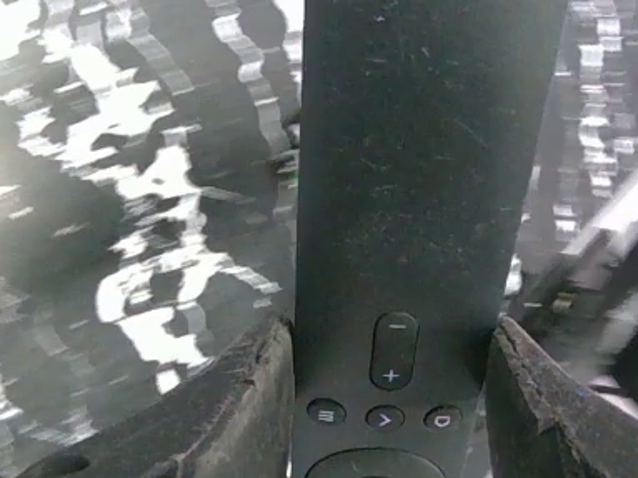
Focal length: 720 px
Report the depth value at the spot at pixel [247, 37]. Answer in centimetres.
32.0
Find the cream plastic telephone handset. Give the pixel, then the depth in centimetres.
Can't see any cream plastic telephone handset.
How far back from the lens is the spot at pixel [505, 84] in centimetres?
10.4
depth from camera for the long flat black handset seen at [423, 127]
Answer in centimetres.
10.9
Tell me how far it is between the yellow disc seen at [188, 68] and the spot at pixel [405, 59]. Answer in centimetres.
No yellow disc in view.
